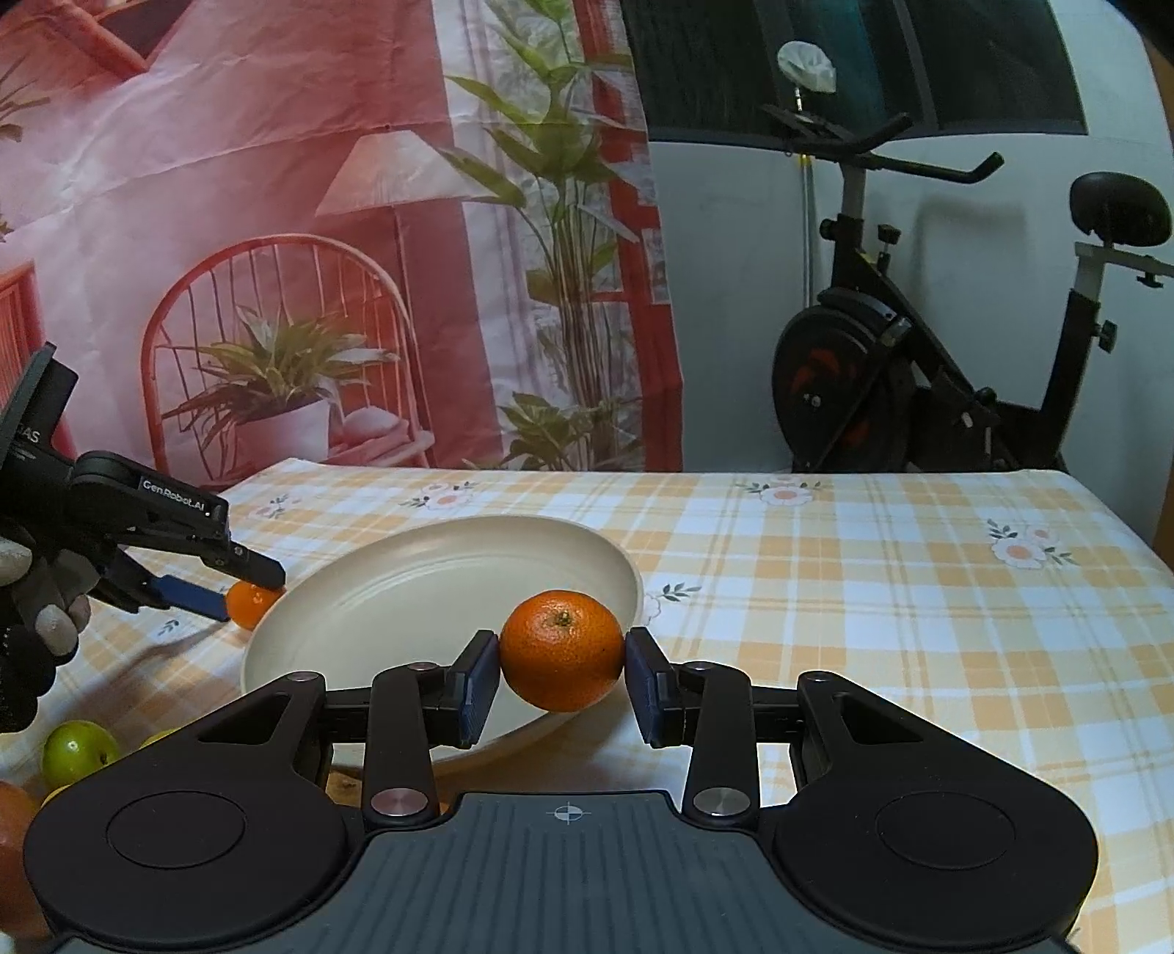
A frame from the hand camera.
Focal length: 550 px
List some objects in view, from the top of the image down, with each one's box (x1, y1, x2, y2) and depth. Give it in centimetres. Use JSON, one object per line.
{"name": "black exercise bike", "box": [765, 106, 1174, 473], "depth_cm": 105.1}
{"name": "white plate", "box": [241, 515, 643, 771], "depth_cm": 30.6}

